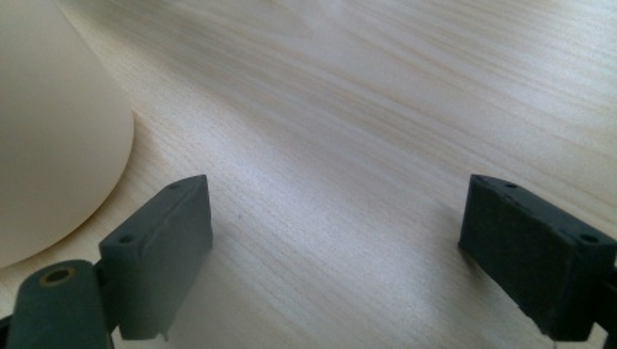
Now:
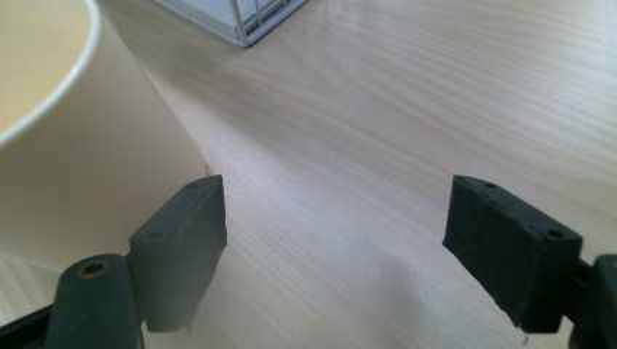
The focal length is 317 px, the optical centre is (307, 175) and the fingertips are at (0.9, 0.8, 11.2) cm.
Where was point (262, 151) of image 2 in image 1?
[217, 105]
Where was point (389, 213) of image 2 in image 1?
[386, 181]
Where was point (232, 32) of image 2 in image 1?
out of view
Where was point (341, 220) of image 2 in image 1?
[322, 191]
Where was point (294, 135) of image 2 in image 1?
[261, 86]
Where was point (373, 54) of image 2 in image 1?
out of view
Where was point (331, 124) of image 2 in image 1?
[309, 72]
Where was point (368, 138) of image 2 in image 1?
[358, 90]
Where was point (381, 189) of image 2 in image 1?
[376, 151]
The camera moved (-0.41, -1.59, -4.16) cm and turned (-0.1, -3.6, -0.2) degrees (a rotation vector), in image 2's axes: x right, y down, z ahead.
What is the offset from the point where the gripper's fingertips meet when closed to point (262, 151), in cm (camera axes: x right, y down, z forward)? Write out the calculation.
Match in image 1: (217, 105)
Lens distortion: small
Corrected for the turn = (217, 105) rotated by (0.1, 3.6, 0.2) degrees = (238, 105)
Shift in y = 105 - 151 = -46 px
Pixels from centre = 105 - 175 = -70 px
Depth = (focal length × move down - pixels from centre × move ahead) / shift = (317 × (-1.59) - (-70) × (-4.16)) / (-46) = (-504.03 - 291.2) / (-46) = -795.23 / (-46) = 17.3 cm
Right of the camera = (x - centre x) × depth / focal length = (262 - 307) × 17.3 / 317 = -2.5 cm
Down from the camera = (y - centre y) × depth / focal length = (151 - 175) × 17.3 / 317 = -1.3 cm
From the fingertips = (right, down, depth) - fingertips = (-2.5, -1.3, 17.3) - (0.9, 0.8, 11.2) = (-3.4, -2.1, 6.1) cm
Between the fingers? no
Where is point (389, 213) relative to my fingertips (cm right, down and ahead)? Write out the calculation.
Match in image 1: (386, 181)
Lens distortion: small
Corrected for the turn = (386, 181) rotated by (0.1, 3.6, 0.2) degrees = (407, 181)
Shift in y = 181 - 213 = -32 px
Pixels from centre = 181 - 175 = 6 px
Depth = (focal length × move down - pixels from centre × move ahead) / shift = (317 × (-1.59) - 6 × (-4.16)) / (-32) = (-504.03 - (-24.96)) / (-32) = -479.07 / (-32) = 15.0 cm
Right of the camera = (x - centre x) × depth / focal length = (389 - 307) × 15.0 / 317 = 3.9 cm
Down from the camera = (y - centre y) × depth / focal length = (213 - 175) × 15.0 / 317 = 1.8 cm
From the fingertips = (right, down, depth) - fingertips = (3.9, 1.8, 15.0) - (0.9, 0.8, 11.2) = (3.0, 1.0, 3.8) cm
Between the fingers? no
